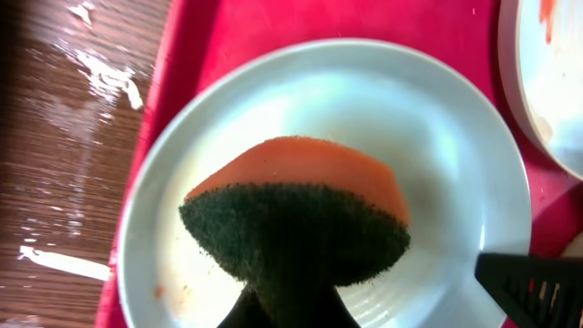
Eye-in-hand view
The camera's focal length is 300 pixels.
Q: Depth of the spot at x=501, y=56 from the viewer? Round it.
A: Depth: 6 inches.
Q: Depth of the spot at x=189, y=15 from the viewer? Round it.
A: Depth: 5 inches.
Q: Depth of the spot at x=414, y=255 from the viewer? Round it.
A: Depth: 6 inches.
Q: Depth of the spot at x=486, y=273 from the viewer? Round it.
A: Depth: 6 inches.
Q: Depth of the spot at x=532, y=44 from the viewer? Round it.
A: Depth: 6 inches.
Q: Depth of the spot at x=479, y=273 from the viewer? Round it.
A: Depth: 6 inches.
